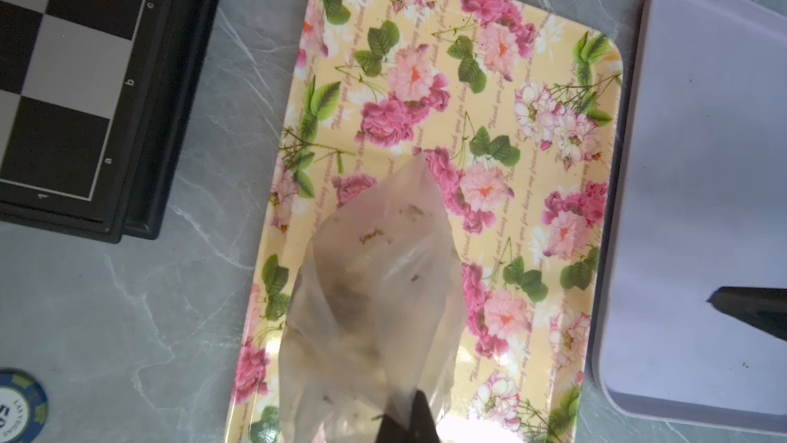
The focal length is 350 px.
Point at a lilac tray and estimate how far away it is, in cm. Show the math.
Position in the image: (739, 135)
Opposite edges: (704, 424), (757, 5)
Size in pixels = sqrt((757 - 704)^2 + (424 - 5)^2) = 422 px
Physical size: about 31.1 cm
Depth = focal length * physical size / size in pixels = 350 * 31.1 / 422 = 25.8 cm
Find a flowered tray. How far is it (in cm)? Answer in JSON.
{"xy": [435, 68], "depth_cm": 22.7}
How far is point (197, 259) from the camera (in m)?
0.198
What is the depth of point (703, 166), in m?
0.273
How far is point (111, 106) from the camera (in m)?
0.160
